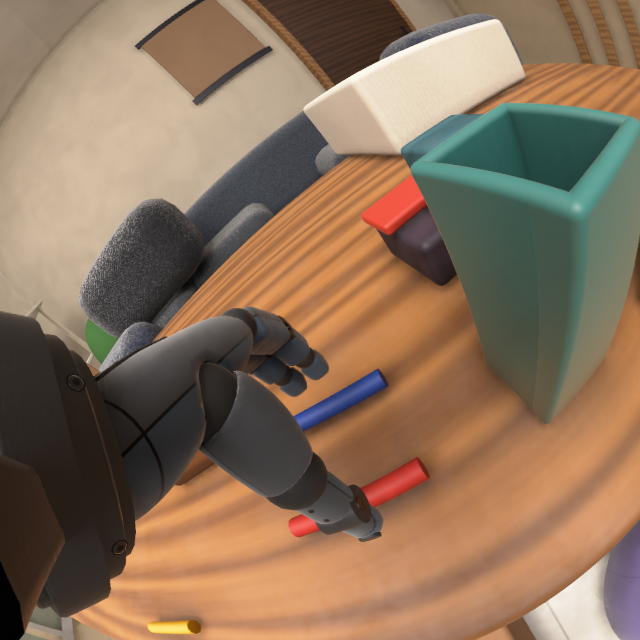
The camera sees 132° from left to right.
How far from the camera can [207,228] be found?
4.922 ft

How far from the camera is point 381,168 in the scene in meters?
0.464

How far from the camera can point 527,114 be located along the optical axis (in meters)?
0.062

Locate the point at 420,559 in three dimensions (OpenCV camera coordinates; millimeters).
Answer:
(57, 136, 109)

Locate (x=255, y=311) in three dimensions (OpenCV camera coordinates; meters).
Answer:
(-0.030, -0.004, 0.126)

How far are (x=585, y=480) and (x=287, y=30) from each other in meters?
2.483

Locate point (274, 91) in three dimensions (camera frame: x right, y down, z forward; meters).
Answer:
(-0.338, -1.696, 1.561)

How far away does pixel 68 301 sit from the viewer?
1.824 metres

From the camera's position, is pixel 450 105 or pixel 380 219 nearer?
pixel 380 219

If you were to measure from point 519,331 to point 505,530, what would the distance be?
0.109 meters

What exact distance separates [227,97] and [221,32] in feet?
1.900

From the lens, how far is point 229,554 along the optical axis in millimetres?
176

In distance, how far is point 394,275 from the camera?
26.8 centimetres

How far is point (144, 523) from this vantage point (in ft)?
0.870

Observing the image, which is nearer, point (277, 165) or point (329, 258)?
point (329, 258)

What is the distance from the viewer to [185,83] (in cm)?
130.7

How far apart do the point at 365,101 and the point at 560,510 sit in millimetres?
552

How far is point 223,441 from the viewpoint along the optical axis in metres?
0.064

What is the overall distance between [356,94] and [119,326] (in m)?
1.258

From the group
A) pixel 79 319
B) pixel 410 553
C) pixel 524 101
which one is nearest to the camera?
pixel 410 553

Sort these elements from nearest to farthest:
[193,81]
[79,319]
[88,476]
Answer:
[88,476]
[193,81]
[79,319]

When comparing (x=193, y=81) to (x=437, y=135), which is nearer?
(x=437, y=135)

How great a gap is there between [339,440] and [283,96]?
2.271m
